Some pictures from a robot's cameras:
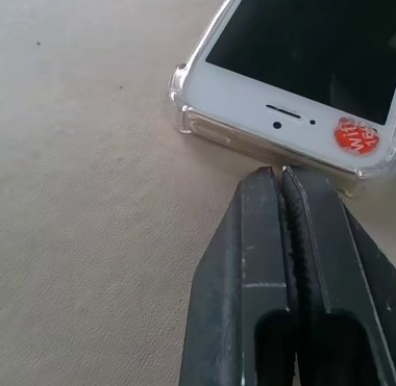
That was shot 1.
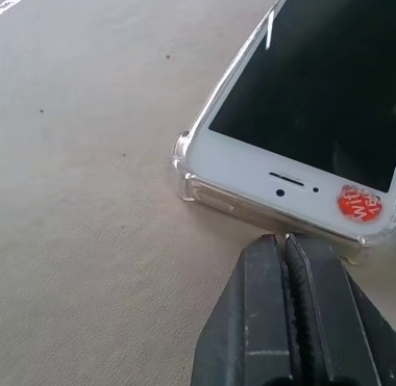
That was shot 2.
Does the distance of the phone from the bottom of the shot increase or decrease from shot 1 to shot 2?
decrease
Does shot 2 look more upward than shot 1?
yes
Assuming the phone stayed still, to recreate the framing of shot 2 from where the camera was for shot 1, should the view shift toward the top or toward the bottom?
toward the top
